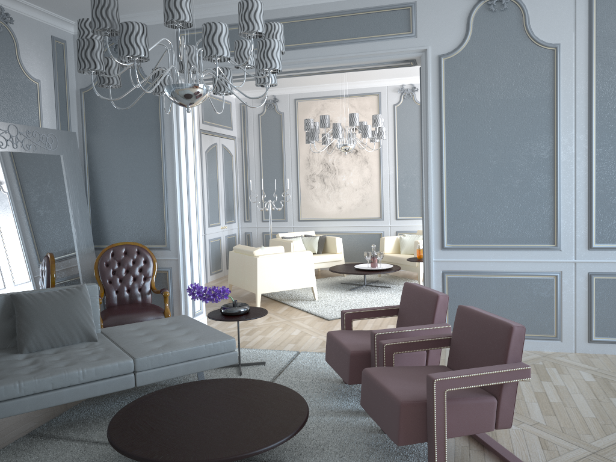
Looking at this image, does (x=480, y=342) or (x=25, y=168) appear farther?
(x=25, y=168)

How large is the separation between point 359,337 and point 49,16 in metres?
3.65

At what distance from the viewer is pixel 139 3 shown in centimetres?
424

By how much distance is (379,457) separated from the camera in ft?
7.89

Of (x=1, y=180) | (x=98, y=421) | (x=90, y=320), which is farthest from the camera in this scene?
(x=1, y=180)

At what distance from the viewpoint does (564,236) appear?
378 centimetres

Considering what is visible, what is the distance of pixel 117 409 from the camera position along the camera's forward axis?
9.95 feet

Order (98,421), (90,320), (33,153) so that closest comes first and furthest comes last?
(98,421)
(90,320)
(33,153)

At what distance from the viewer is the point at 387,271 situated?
6272 mm

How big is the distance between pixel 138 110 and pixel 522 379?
12.3 ft

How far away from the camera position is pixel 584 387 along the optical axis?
3.18 meters

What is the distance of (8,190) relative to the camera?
3916 mm

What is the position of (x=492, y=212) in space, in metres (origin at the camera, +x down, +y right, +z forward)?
(-0.07, 1.35, 3.90)

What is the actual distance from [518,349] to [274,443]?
109 centimetres

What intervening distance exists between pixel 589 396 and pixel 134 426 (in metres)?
2.46

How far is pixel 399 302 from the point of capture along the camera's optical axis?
5.59 m

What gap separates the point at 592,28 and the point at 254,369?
3271 mm

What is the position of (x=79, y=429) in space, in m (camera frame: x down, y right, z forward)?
(1.09, -1.20, 2.80)

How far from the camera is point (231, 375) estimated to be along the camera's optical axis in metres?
3.54

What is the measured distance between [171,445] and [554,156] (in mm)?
3129

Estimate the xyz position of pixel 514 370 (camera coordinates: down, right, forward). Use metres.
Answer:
(0.61, 0.85, 2.20)

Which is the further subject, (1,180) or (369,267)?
(369,267)

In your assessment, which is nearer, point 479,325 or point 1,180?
point 479,325
